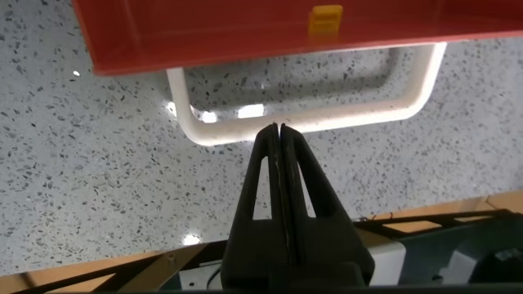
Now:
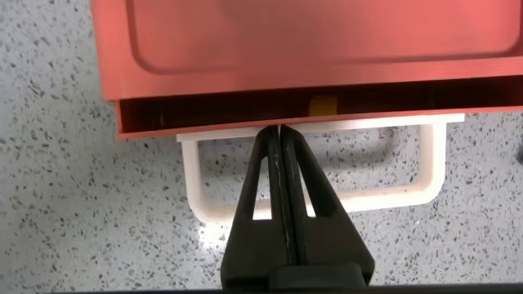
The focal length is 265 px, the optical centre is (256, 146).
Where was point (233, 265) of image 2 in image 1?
on the gripper
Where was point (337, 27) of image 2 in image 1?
out of view
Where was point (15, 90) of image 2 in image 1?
out of view
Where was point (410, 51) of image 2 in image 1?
out of view
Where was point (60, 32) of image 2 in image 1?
out of view
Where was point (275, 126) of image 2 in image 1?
on the gripper
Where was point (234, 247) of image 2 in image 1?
on the gripper
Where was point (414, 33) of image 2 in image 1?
out of view
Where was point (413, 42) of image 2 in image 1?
out of view
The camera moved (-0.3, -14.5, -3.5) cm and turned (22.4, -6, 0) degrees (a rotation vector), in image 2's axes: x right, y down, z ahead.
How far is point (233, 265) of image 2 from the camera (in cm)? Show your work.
Same point in image 1: it moves with the camera, so can't triangulate
Depth by eye ≈ 6.5 cm
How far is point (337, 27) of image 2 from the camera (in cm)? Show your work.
Same point in image 1: out of view, so can't triangulate
Depth by eye ≈ 10.5 cm
